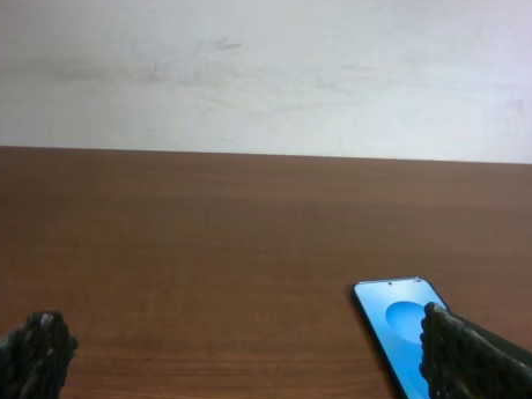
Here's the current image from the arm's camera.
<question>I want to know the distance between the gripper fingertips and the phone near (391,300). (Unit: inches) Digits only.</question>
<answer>10.9</answer>
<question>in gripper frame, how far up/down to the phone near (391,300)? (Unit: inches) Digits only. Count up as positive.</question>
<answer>-6.2</answer>
